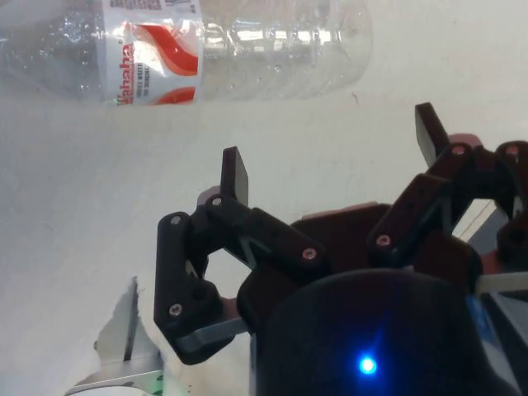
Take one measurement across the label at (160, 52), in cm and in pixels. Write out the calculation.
Actual span ~ 5.1 cm
Opposite edges: (97, 52), (202, 52)
Span in the image = 202 - 97 = 105 px
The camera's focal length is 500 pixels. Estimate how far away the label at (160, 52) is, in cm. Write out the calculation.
Depth = focal length * actual span / span in the image = 500 * 5.1 / 105 = 24.3 cm
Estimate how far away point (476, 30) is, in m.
0.393
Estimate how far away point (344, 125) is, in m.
0.422
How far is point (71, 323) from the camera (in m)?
0.497
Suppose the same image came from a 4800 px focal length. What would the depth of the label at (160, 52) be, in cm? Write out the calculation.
Depth = focal length * actual span / span in the image = 4800 * 5.1 / 105 = 233.1 cm
